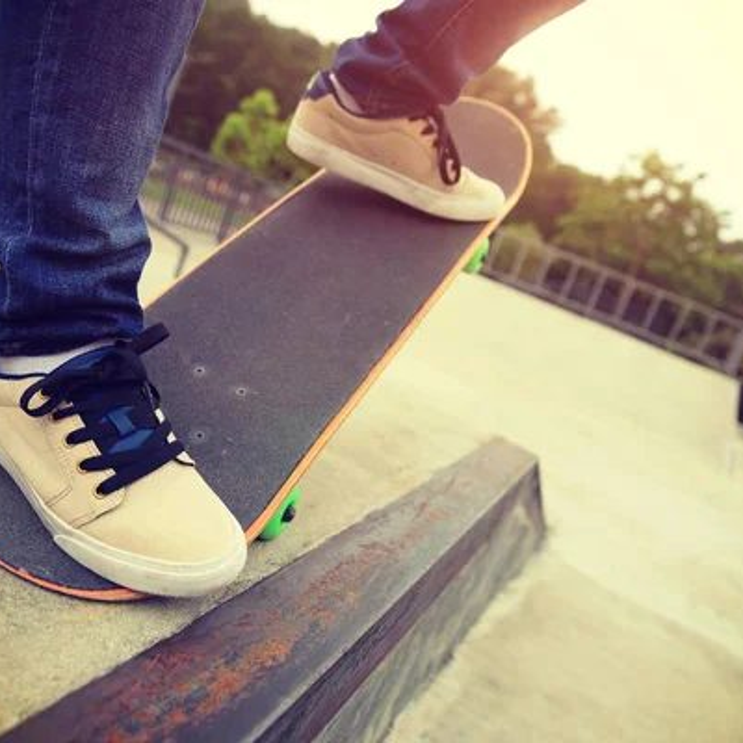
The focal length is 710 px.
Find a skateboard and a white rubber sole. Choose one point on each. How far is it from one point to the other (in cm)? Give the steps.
Skateboard: pixel (273, 344), depth ≈ 74.0 cm
White rubber sole: pixel (106, 554), depth ≈ 48.4 cm
Offset across the image ≈ 17.3 cm
Depth offset = 74.0 - 48.4 = 25.6 cm
Distance = sqrt(offset across the image^2 + depth offset^2) = sqrt(17.3^2 + 25.6^2) = 30.9 cm
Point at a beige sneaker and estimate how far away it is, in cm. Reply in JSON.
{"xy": [108, 470], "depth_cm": 50.7}
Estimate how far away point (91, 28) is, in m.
0.45
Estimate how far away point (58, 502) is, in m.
0.50
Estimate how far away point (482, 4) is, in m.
0.78
